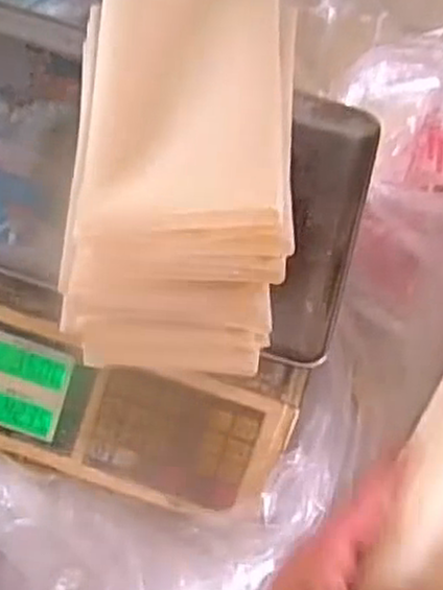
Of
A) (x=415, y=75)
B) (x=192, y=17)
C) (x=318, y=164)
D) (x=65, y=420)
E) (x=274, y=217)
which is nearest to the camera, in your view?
(x=274, y=217)

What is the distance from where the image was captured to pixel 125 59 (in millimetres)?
445

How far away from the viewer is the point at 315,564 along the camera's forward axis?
50.2 cm

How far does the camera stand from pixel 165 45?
448 millimetres

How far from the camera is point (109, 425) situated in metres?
0.503

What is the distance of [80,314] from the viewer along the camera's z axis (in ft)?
1.469

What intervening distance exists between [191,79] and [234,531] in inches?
11.36

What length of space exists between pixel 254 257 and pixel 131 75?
12.7cm

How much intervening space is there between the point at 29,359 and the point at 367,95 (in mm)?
352

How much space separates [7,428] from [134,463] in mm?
92

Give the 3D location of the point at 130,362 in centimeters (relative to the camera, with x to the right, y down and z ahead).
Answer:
(-5.9, 4.4, 48.1)

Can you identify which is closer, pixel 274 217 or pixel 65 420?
pixel 274 217

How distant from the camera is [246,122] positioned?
0.419 metres

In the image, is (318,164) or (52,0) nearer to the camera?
(318,164)

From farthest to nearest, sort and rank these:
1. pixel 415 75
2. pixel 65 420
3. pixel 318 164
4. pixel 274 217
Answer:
pixel 415 75 → pixel 318 164 → pixel 65 420 → pixel 274 217

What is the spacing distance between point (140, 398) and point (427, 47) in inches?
15.02

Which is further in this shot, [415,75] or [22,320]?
[415,75]

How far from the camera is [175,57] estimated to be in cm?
44.3

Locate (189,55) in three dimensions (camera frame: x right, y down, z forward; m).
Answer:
(-0.019, -0.132, 0.445)

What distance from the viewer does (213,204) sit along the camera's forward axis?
1.288 feet

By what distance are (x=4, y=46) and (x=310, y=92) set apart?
0.239 metres

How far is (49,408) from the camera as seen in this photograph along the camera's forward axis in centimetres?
50.8

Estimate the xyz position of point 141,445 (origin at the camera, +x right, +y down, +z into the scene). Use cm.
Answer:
(-5.4, 10.2, 50.4)
